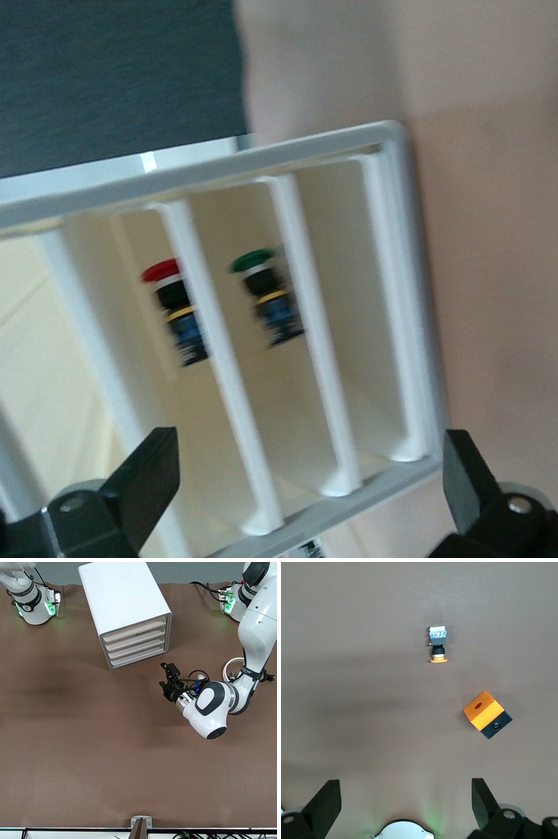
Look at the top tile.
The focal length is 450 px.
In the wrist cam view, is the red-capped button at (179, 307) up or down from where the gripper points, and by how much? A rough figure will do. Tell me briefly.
Around 3 cm up, I think.
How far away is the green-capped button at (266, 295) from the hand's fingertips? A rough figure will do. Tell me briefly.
21 cm away.
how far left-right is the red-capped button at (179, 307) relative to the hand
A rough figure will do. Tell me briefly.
Best guess: 10 cm to the left.
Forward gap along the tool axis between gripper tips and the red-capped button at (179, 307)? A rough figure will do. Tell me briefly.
Still 16 cm.
